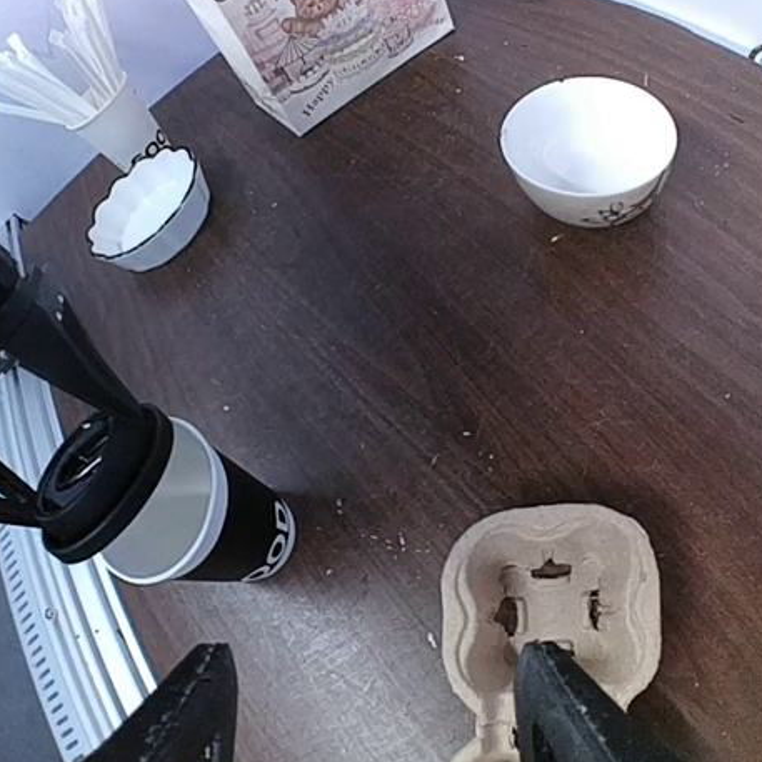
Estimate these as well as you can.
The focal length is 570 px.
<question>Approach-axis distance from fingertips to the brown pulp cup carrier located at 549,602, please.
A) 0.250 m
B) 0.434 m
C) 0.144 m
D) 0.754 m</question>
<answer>C</answer>
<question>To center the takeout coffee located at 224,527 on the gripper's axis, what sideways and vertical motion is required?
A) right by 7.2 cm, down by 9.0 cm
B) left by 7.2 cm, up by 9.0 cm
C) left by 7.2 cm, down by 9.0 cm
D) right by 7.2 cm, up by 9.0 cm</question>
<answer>C</answer>
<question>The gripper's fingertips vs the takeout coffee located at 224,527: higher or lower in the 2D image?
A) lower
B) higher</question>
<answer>A</answer>
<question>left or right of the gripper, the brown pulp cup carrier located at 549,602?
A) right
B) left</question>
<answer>A</answer>
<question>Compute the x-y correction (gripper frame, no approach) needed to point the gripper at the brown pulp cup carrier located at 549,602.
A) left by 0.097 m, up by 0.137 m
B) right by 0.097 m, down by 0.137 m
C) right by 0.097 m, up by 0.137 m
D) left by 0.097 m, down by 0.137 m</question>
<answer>B</answer>
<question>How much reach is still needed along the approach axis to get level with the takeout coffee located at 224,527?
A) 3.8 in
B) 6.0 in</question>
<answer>B</answer>
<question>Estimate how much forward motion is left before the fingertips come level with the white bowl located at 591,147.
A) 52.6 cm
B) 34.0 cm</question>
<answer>B</answer>
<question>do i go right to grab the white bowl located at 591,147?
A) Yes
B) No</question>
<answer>A</answer>
